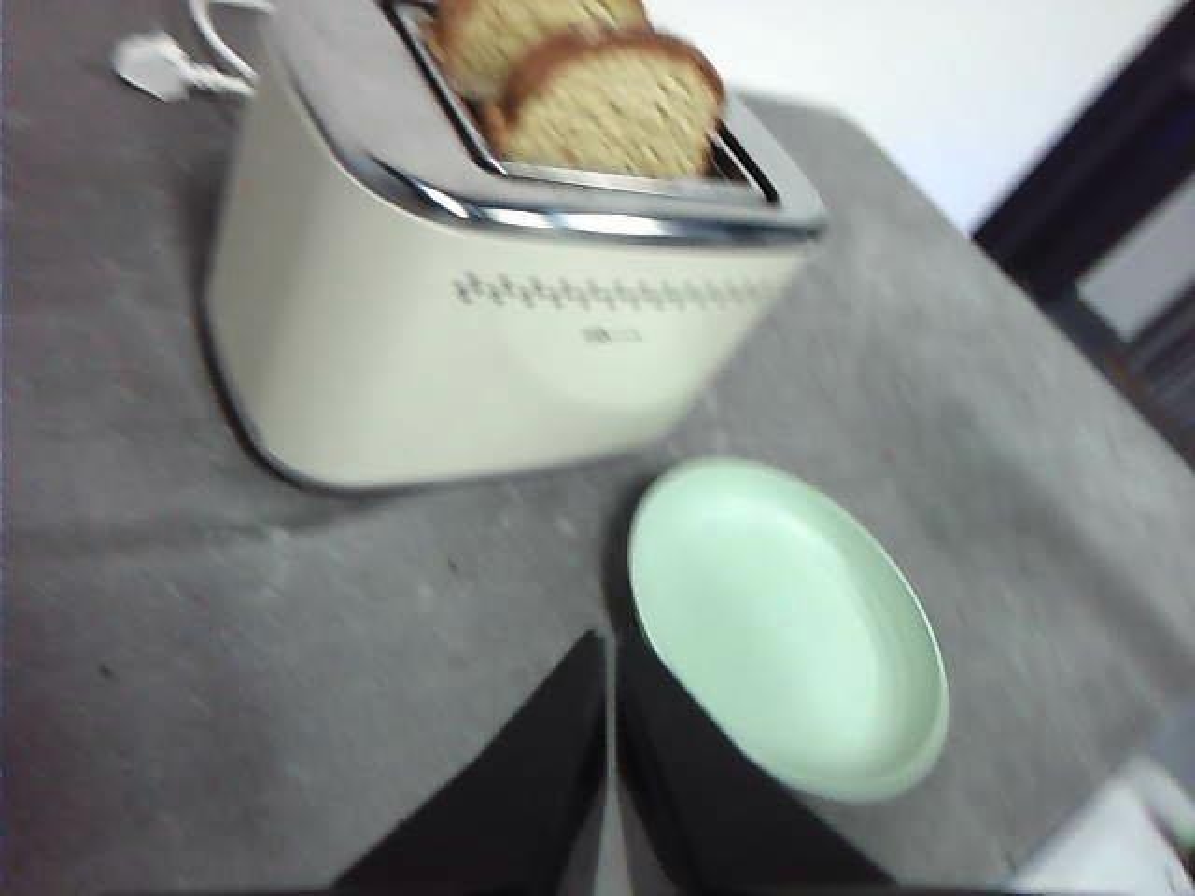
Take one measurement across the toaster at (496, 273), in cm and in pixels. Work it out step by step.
True span ≈ 25.2 cm
Edge pixels: (223, 210), (747, 332)
Span in the image = √((747 − 223)² + (332 − 210)²) = 538 px
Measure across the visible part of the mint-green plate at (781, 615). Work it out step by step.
True span ≈ 20.9 cm
Edge pixels: (661, 478), (922, 776)
Span in the image = √((922 − 661)² + (776 − 478)²) = 396 px
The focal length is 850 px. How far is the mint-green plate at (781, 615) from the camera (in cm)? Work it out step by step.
Depth = focal length × true span / span in the image = 850 × 20.9 / 396 = 44.9 cm
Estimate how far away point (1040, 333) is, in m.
0.97
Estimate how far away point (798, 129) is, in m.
1.04
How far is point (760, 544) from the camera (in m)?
0.52
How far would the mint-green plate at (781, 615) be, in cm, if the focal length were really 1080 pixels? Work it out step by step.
Depth = focal length × true span / span in the image = 1080 × 20.9 / 396 = 57.0 cm
